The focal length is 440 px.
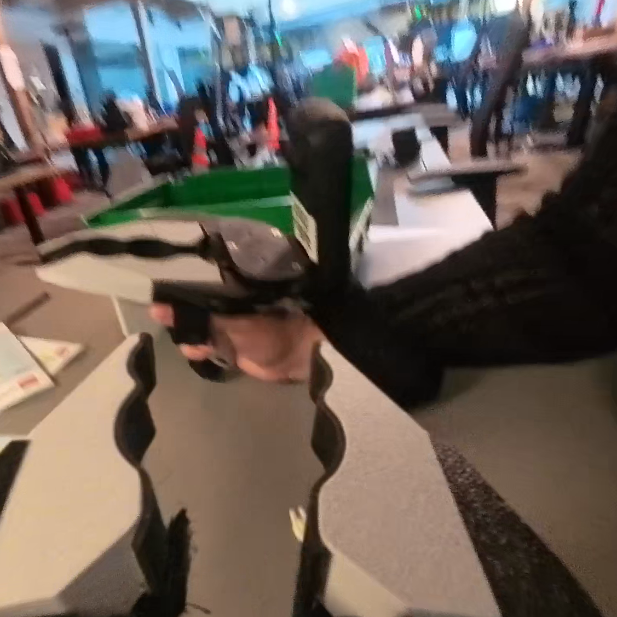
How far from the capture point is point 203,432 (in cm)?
28.7

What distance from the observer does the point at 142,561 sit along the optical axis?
0.201 ft

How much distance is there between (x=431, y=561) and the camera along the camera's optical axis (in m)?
0.067

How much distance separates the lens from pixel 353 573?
6.3cm

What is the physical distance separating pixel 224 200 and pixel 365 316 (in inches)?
15.46

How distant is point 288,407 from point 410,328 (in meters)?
0.101

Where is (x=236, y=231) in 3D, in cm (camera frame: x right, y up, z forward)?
(-5.0, 4.9, 30.1)

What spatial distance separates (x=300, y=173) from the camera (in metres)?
0.268

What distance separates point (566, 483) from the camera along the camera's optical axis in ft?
0.787

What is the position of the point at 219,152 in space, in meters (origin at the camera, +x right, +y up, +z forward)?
(-0.511, 0.828, 2.556)

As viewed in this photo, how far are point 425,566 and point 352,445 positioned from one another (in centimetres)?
2.9

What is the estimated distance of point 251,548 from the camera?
0.203 m

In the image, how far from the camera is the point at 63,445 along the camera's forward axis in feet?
0.259

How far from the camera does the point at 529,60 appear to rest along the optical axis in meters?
4.646

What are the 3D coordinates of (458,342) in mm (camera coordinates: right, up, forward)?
(100, -28, 330)
